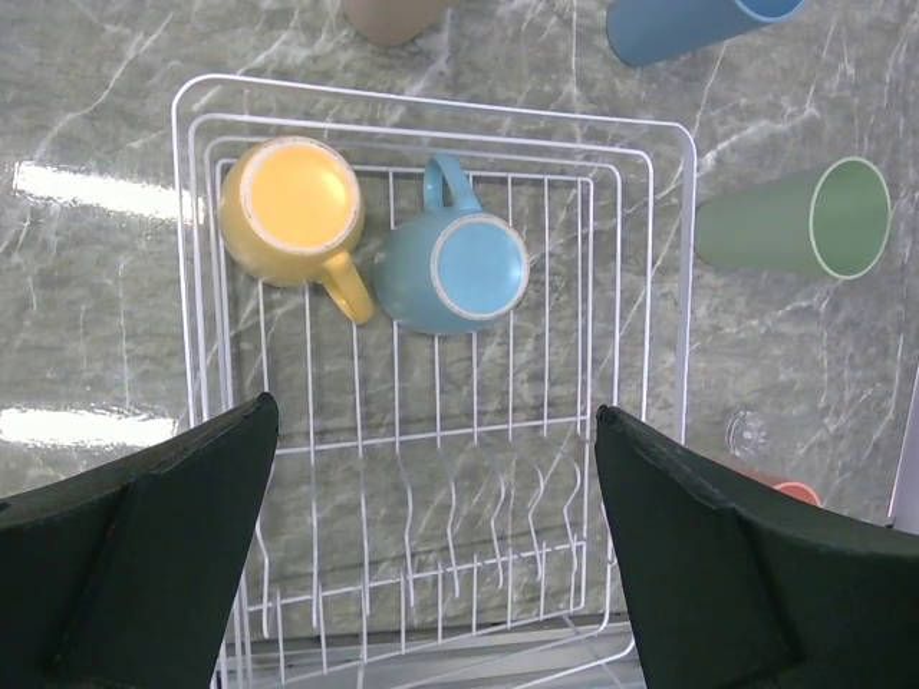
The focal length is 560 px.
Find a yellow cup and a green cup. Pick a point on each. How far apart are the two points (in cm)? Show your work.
Yellow cup: at (292, 204), depth: about 26.7 cm
Green cup: at (783, 218), depth: about 41.2 cm
Offset across the image: about 32.1 cm
Depth offset = 41.2 - 26.7 = 14.5 cm
Straight-line distance = sqrt(offset across the image^2 + depth offset^2) = sqrt(32.1^2 + 14.5^2) = 35.2 cm
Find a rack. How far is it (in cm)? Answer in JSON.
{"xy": [432, 549], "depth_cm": 45.4}
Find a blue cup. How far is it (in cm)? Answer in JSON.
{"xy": [451, 269], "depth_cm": 29.9}
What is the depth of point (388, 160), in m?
0.405
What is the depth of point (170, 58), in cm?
34.8
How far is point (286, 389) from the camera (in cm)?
39.8
